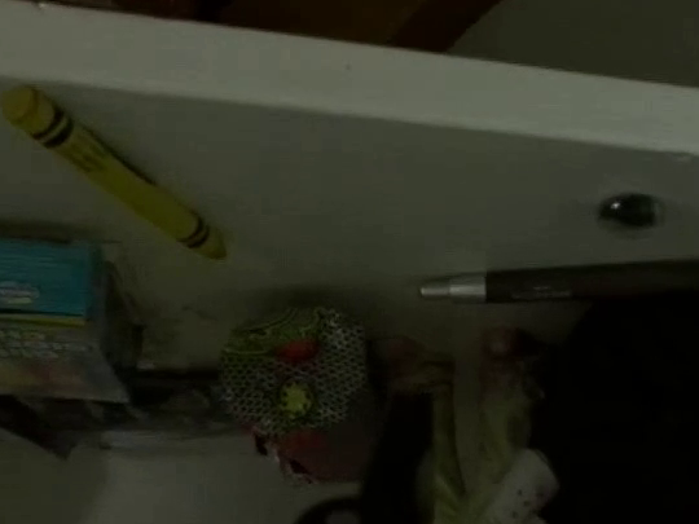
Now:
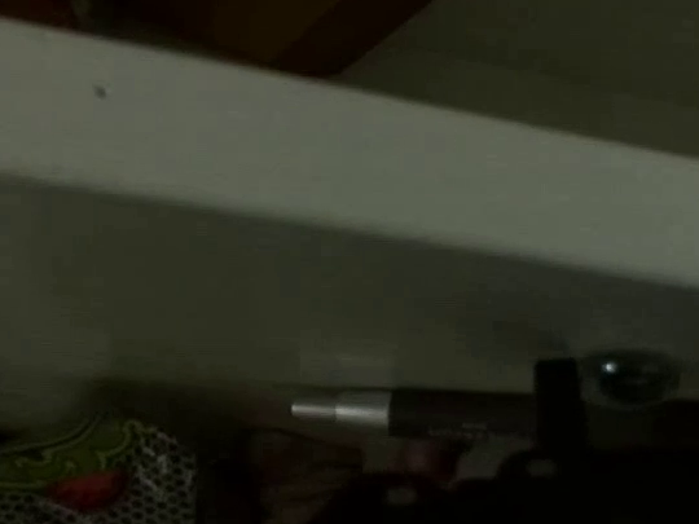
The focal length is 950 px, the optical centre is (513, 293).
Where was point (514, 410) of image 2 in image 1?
[563, 275]
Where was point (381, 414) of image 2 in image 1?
[480, 288]
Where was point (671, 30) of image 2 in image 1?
[657, 42]
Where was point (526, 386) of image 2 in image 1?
[573, 260]
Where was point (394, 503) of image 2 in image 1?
on the gripper
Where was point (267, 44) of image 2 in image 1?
hidden
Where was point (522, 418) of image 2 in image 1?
[572, 282]
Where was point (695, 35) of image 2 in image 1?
[677, 44]
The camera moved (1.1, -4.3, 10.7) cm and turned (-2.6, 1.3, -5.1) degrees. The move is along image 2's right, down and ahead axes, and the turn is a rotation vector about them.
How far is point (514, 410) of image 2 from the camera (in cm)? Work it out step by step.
Match in image 1: (563, 275)
Lens distortion: small
With the camera's turn undone = (563, 275) rotated by (2.6, -1.3, 5.1) degrees = (545, 235)
Shift in y = 235 - 410 = -175 px
Pixels from centre = 235 - 293 = -58 px
Depth = (focal length × move down - pixels from centre × move ahead) / shift = (950 × (-4.3) - (-58) × 10.7) / (-175) = (-4085 - (-620.6)) / (-175) = -3464.4 / (-175) = 19.8 cm
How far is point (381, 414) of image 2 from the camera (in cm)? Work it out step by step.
Match in image 1: (480, 288)
Lens distortion: small
With the camera's turn undone = (480, 288) rotated by (2.6, -1.3, 5.1) degrees = (461, 241)
Shift in y = 241 - 414 = -173 px
Pixels from centre = 241 - 293 = -52 px
Depth = (focal length × move down - pixels from centre × move ahead) / shift = (950 × (-4.3) - (-52) × 10.7) / (-173) = (-4085 - (-556.4)) / (-173) = -3528.6 / (-173) = 20.4 cm
